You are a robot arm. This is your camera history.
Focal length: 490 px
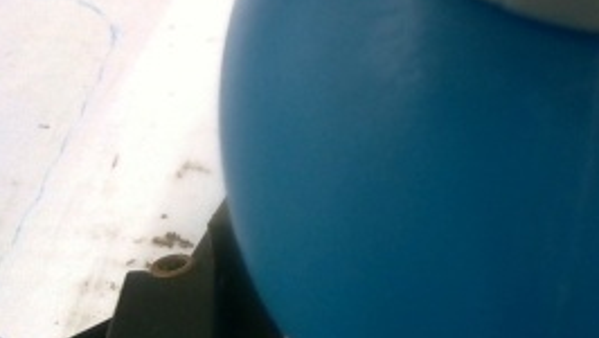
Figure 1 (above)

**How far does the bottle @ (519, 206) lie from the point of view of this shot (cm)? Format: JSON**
{"estimate_cm": 5.1}

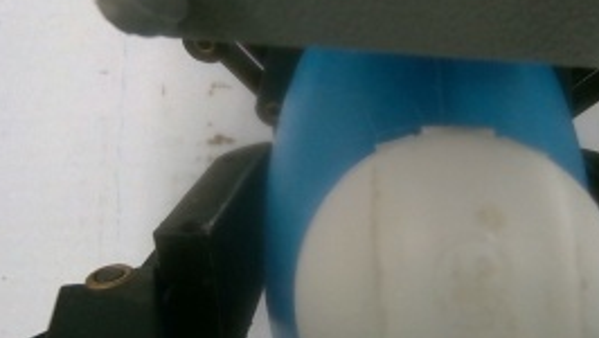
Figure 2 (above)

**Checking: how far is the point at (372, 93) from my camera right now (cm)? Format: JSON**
{"estimate_cm": 9.1}

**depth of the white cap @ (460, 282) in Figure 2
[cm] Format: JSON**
{"estimate_cm": 4.9}

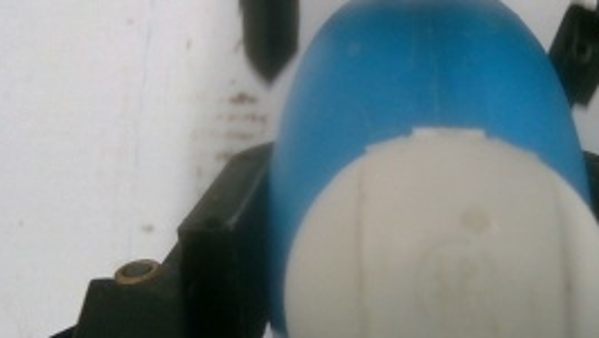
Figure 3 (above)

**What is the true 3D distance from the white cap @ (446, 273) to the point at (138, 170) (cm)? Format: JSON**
{"estimate_cm": 27.6}

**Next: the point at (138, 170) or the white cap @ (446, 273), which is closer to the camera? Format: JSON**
{"estimate": "white cap @ (446, 273)"}

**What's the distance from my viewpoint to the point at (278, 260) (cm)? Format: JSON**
{"estimate_cm": 8.3}

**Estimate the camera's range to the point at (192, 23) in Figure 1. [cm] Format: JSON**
{"estimate_cm": 26.2}

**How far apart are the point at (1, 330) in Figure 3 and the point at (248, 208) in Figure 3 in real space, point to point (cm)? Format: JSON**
{"estimate_cm": 30.6}

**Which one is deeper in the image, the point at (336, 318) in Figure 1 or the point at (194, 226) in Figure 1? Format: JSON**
{"estimate": "point at (194, 226) in Figure 1"}

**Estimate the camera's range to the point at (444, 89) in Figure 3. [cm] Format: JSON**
{"estimate_cm": 7.1}

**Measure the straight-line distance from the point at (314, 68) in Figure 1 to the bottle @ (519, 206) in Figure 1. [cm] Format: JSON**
{"estimate_cm": 2.9}

